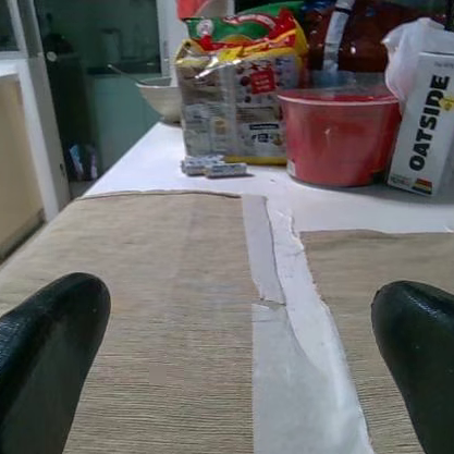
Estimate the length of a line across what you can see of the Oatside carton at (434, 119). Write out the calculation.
Physical size ≈ 11.9 cm
Edges: (415, 192), (453, 53)
Size in the image = √((453 − 415)² + (192 − 53)²) = 144 px
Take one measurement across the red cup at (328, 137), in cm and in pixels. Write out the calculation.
Physical size ≈ 10.4 cm
Edges: (286, 139), (395, 135)
Size in the image = √((395 − 286)² + (139 − 135)²) = 109 px
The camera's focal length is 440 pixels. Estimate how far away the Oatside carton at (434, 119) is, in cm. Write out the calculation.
Depth = focal length × physical size ÷ size in the image = 440 × 11.9 ÷ 144 = 36.4 cm
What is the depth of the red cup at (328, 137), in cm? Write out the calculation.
Depth = focal length × physical size ÷ size in the image = 440 × 10.4 ÷ 109 = 42.0 cm
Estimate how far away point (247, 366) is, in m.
0.209
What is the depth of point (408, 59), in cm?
37.1
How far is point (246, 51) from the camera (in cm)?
49.6
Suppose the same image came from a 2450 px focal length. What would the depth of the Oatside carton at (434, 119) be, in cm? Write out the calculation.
Depth = focal length × physical size ÷ size in the image = 2450 × 11.9 ÷ 144 = 202.5 cm
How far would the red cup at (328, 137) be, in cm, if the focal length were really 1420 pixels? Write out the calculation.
Depth = focal length × physical size ÷ size in the image = 1420 × 10.4 ÷ 109 = 135.5 cm
